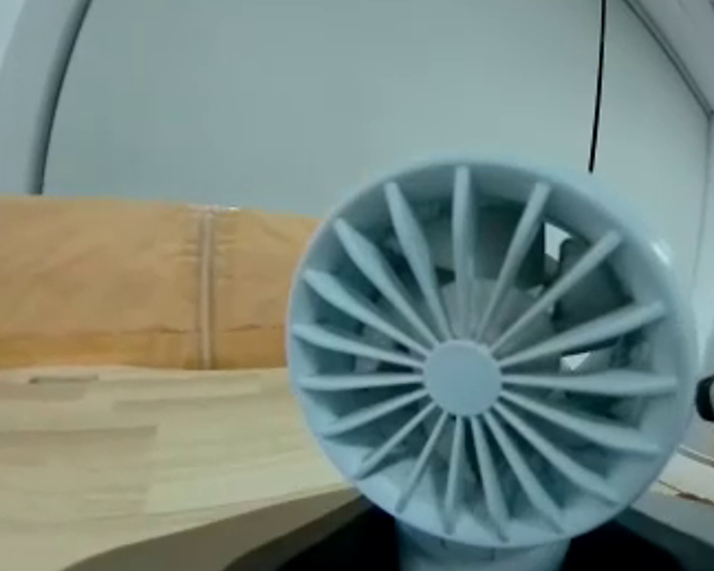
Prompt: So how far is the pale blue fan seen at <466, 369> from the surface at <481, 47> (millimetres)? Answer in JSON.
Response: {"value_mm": 1227}

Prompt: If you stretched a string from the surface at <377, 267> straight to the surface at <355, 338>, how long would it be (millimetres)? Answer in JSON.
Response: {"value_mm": 16}

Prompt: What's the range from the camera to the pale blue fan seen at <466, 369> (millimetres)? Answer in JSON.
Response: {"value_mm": 54}

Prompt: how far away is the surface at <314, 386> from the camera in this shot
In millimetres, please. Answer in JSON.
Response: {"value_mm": 68}

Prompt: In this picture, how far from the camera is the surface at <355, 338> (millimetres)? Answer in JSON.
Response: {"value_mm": 70}

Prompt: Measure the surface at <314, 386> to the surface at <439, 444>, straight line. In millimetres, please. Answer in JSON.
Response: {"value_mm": 28}

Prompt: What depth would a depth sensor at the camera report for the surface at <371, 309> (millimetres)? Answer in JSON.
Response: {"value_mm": 68}

